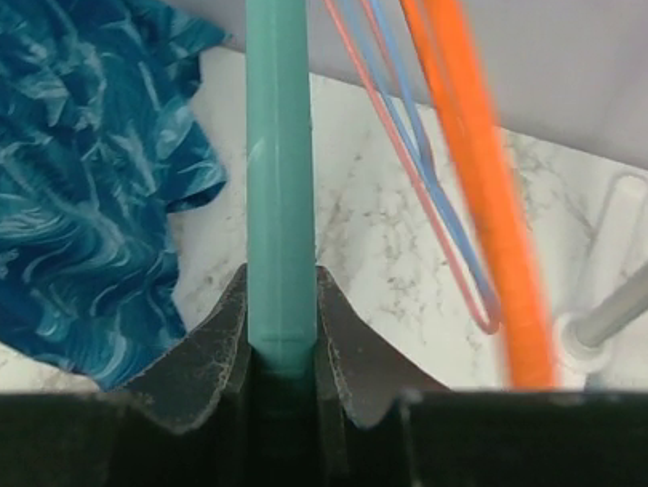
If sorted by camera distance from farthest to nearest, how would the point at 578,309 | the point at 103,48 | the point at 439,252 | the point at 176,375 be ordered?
the point at 439,252 → the point at 578,309 → the point at 103,48 → the point at 176,375

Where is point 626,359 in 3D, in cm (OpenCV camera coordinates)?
(27.5, 10.4, 59.1)

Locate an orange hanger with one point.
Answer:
[456,92]

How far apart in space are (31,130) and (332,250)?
345mm

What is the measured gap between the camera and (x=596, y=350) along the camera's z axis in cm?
56.2

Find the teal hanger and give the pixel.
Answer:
(276, 76)

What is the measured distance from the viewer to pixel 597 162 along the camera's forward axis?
673mm

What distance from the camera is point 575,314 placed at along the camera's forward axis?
57.8cm

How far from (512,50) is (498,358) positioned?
0.291 meters

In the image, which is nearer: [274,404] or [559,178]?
[274,404]

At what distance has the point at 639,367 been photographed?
23.13 inches

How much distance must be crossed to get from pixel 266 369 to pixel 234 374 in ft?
0.037

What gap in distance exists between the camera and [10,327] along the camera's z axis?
31.7 centimetres

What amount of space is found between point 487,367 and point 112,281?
13.82 inches

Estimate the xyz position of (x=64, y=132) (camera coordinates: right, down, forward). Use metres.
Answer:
(-0.177, -0.076, 0.413)

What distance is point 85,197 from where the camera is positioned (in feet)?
1.339

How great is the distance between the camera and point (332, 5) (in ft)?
1.969

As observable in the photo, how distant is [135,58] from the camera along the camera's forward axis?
1.890 feet
